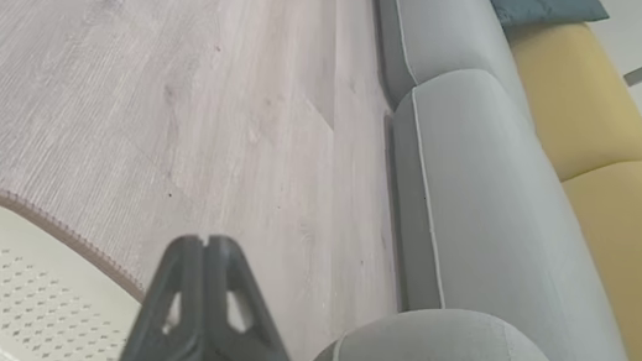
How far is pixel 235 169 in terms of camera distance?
1055 mm

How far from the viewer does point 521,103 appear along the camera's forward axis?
7.329 ft

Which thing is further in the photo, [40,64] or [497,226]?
[497,226]

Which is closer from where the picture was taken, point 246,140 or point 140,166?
point 140,166

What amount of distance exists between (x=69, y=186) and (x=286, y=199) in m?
0.550

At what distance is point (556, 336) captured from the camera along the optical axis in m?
1.206

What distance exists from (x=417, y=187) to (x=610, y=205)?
794mm

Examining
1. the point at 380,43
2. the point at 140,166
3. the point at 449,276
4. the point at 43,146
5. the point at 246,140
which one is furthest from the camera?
the point at 380,43

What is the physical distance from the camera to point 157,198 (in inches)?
32.70

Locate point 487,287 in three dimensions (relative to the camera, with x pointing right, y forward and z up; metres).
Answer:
(0.345, 1.350, -0.227)

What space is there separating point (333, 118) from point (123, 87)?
818mm

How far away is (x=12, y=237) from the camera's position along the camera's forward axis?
446mm

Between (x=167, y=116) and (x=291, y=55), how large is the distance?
66.4 cm

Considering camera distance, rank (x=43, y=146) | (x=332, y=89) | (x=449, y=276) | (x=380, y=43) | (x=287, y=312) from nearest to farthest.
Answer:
1. (x=43, y=146)
2. (x=287, y=312)
3. (x=449, y=276)
4. (x=332, y=89)
5. (x=380, y=43)

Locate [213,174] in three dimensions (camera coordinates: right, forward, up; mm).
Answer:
(-181, 988, 10)

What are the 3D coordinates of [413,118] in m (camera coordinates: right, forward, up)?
(0.272, 1.918, 0.193)

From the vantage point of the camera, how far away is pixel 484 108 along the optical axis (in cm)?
178.7

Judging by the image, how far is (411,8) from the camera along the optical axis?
237.1 centimetres

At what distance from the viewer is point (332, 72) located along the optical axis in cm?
177.0

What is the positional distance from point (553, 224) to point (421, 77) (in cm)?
77.1

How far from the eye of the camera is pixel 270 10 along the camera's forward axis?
1.538m

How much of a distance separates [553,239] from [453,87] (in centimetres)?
66.8

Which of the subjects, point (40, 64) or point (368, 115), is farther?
point (368, 115)
